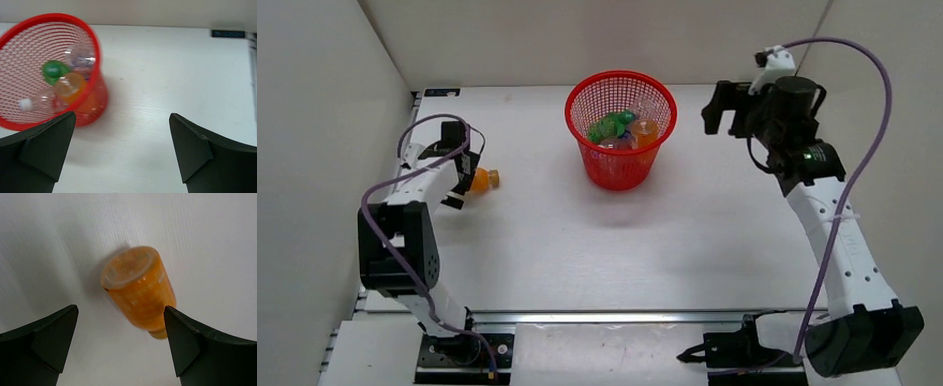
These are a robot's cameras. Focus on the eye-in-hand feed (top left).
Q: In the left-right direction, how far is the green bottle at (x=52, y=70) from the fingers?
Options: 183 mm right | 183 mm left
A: 183 mm left
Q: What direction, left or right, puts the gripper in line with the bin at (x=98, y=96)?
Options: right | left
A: left
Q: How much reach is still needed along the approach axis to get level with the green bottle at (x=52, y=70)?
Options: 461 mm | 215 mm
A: 215 mm
